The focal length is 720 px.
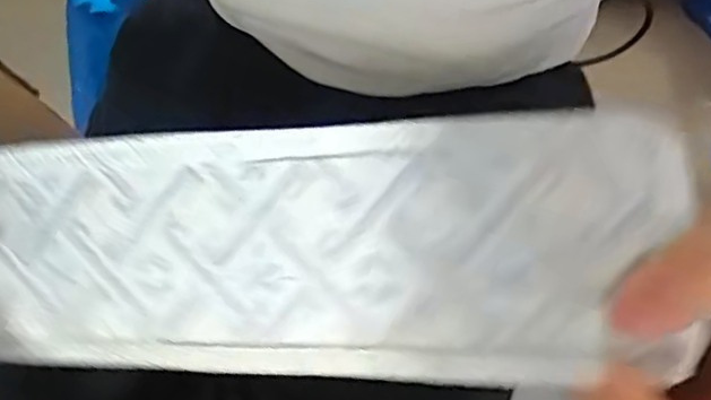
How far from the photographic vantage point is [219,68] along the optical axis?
0.490 meters

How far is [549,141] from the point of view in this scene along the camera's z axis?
10.08 inches

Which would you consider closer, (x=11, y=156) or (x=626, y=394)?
(x=626, y=394)

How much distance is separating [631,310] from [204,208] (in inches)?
5.84

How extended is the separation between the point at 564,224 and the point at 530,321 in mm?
34

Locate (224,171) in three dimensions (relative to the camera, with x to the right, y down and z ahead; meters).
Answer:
(-0.050, -0.011, 0.270)

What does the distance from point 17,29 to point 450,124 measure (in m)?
1.381

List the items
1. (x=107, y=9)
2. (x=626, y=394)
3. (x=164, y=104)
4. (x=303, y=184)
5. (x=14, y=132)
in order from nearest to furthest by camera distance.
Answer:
1. (x=626, y=394)
2. (x=303, y=184)
3. (x=164, y=104)
4. (x=14, y=132)
5. (x=107, y=9)

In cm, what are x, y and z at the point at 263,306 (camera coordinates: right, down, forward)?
(-3.5, 4.0, 26.5)

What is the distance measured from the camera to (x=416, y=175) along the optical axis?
260 mm

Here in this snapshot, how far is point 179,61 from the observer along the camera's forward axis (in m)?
0.503

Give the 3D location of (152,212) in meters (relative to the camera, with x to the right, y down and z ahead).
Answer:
(-0.080, 0.005, 0.274)

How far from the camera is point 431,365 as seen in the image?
257 mm

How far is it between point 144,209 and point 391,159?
9.8 cm

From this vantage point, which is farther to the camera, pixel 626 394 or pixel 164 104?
pixel 164 104

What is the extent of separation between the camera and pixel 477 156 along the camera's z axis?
10.19 inches

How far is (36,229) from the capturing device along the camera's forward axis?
0.926 ft

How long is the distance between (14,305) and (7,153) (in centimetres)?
6.5

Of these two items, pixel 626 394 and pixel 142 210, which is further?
pixel 142 210

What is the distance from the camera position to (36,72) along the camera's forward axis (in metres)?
1.440

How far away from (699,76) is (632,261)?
1.226m

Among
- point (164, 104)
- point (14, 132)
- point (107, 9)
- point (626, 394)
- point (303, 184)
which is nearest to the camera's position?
point (626, 394)

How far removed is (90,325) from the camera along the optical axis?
0.915 feet
